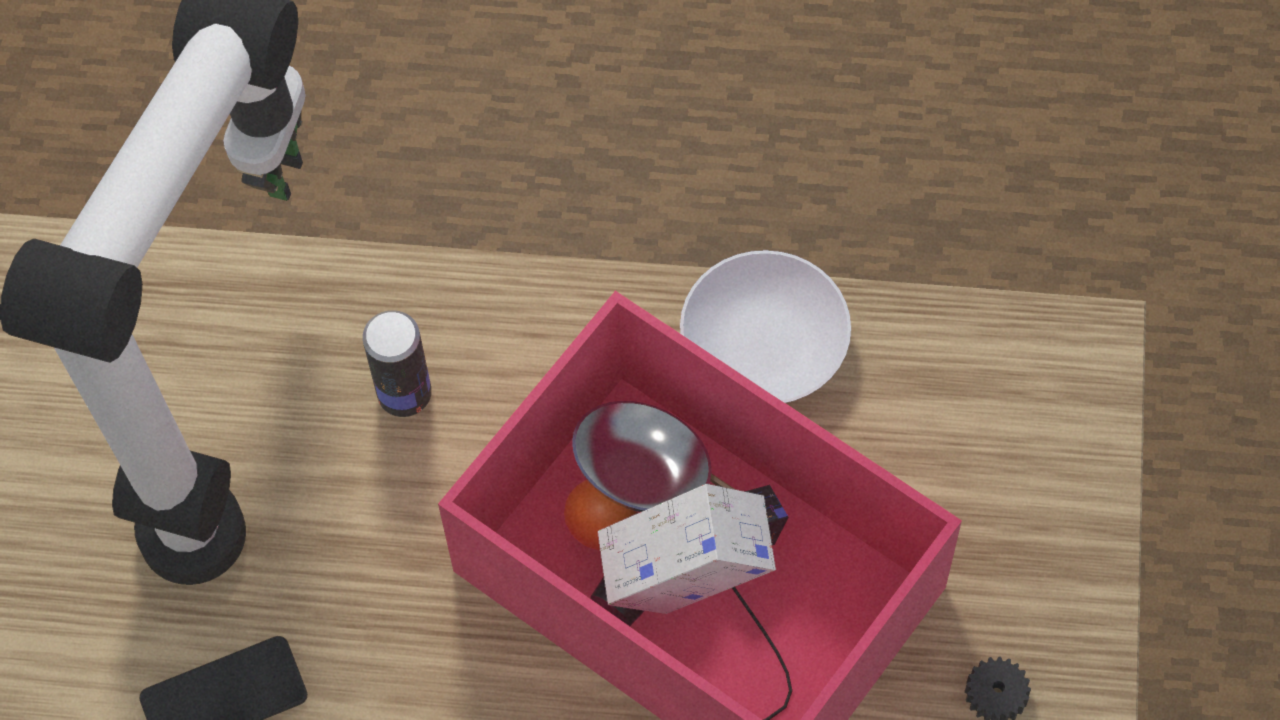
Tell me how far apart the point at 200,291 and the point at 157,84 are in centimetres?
109.5

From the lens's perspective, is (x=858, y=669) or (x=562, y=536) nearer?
(x=858, y=669)

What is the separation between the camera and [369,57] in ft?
12.27

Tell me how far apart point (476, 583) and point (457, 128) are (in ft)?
4.12

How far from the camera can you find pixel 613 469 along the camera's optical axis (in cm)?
251.3

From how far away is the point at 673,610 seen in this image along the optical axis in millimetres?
2440

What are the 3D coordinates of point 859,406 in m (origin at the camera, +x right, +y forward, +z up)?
(0.211, 2.635, -0.045)

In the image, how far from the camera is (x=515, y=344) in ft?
8.76

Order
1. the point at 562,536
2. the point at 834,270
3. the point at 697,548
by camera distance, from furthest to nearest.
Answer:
the point at 834,270 → the point at 562,536 → the point at 697,548

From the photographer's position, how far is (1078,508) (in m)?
2.59

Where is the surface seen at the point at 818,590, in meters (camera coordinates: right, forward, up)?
(0.166, 2.554, -0.215)

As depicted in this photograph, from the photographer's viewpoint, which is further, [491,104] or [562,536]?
[491,104]

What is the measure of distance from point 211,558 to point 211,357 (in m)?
0.23

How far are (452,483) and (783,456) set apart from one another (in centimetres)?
32.1

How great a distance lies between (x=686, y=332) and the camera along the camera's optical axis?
2633 mm

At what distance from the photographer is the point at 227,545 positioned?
100.37 inches

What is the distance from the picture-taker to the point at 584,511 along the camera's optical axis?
252.3 cm
